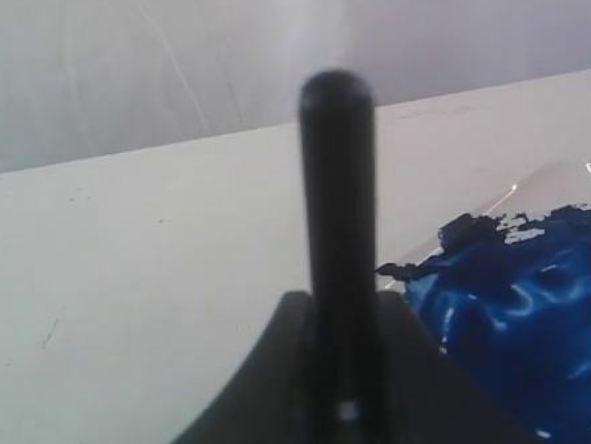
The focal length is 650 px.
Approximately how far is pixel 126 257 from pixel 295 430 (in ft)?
1.701

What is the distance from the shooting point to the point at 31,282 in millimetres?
597

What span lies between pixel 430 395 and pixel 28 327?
1.717ft

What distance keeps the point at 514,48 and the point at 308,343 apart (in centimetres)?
65.4

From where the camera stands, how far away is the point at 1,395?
49.7 centimetres

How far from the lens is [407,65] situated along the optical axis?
0.710 metres

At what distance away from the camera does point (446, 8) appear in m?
0.661

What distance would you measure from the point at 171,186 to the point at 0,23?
12.50 inches

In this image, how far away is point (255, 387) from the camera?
8.9 centimetres

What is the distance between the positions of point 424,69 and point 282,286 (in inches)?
13.37

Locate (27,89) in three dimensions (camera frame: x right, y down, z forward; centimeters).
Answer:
(-33.2, -16.5, 82.8)

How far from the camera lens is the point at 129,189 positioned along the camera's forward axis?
67.6 cm

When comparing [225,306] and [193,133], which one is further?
[193,133]

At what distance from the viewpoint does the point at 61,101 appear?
831mm

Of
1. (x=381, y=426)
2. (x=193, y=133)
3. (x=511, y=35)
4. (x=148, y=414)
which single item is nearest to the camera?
(x=381, y=426)

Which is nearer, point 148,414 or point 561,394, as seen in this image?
point 561,394

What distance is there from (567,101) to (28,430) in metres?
0.499

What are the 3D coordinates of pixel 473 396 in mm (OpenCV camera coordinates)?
(22, 22, 83)

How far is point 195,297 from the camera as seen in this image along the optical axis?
1.695 ft

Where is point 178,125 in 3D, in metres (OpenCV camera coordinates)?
(-0.146, -0.121, 0.823)

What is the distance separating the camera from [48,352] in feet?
1.698

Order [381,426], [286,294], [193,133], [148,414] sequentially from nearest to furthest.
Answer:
[381,426], [148,414], [286,294], [193,133]

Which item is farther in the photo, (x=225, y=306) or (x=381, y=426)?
(x=225, y=306)
